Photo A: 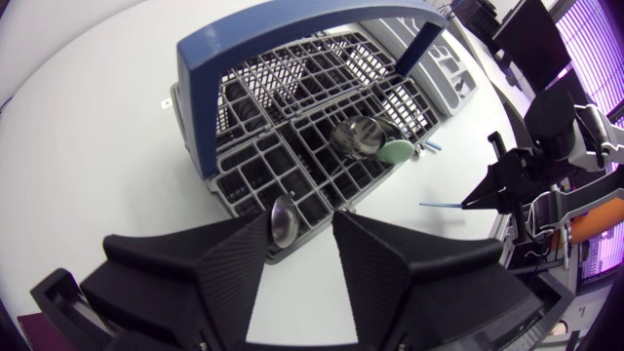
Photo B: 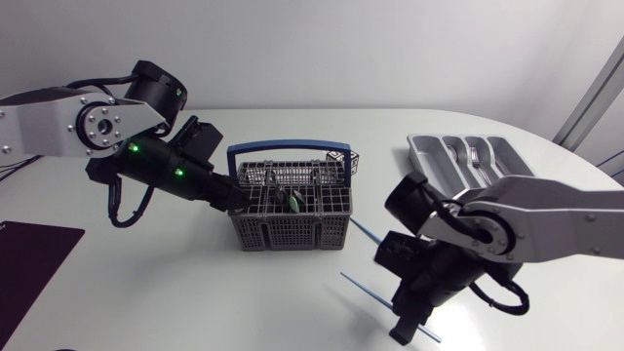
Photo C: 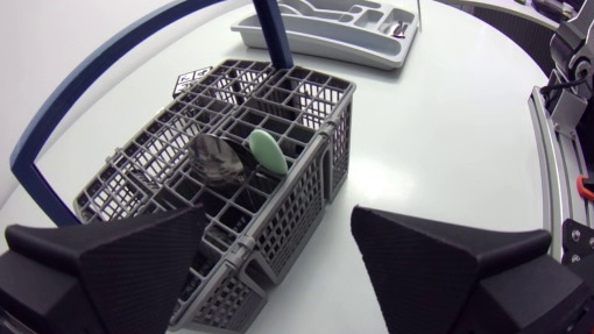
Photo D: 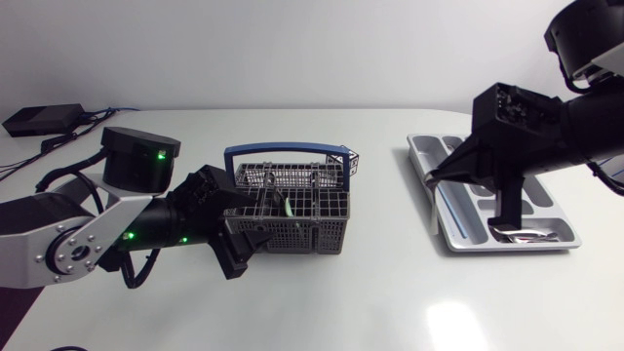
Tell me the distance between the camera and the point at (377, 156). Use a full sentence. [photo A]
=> Seen from the camera, the point at (377, 156) lies at a depth of 6.3 inches.
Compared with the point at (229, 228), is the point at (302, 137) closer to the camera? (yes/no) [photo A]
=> no
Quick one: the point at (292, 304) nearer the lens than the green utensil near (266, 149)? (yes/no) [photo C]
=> no
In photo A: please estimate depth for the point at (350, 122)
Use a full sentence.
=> The photo places the point at (350, 122) at a depth of 5.6 inches.
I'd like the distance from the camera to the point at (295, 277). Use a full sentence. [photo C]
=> The point at (295, 277) lies at roughly 9.1 inches from the camera.
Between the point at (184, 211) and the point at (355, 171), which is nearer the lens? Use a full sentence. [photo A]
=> Looking at the point at (355, 171) and the point at (184, 211), what sits nearer the lens is the point at (355, 171).
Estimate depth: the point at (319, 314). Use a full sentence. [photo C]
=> The point at (319, 314) has a depth from the camera of 8.1 inches.
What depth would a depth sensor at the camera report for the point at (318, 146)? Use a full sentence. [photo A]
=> The estimated depth of the point at (318, 146) from the camera is 6.3 inches.
